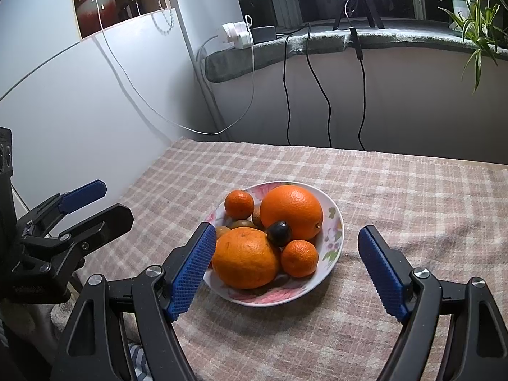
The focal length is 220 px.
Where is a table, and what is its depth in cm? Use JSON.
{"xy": [428, 200], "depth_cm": 26.4}
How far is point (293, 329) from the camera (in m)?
0.179
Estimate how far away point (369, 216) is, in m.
0.272
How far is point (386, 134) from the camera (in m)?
0.471
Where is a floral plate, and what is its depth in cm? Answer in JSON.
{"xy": [332, 225], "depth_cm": 24.4}
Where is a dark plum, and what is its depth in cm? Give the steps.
Position in the image: (279, 233)
Edge pixels: (273, 223), (286, 245)
Span in pixels = √((286 - 273)² + (245 - 223)²) = 26 px
Physical span ≈ 2.5 cm
Distance from the camera = focal length × physical span / span in pixels = 220 × 2.5 / 26 = 21.2 cm
